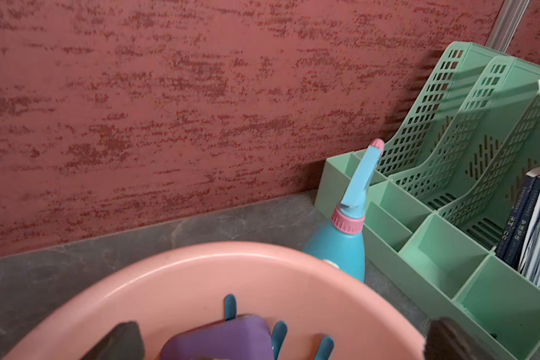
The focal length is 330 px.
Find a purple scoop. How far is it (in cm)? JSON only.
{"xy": [237, 339], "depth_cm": 20.8}
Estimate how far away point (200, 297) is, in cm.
20.6
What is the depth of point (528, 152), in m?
0.570
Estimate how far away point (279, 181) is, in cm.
59.2
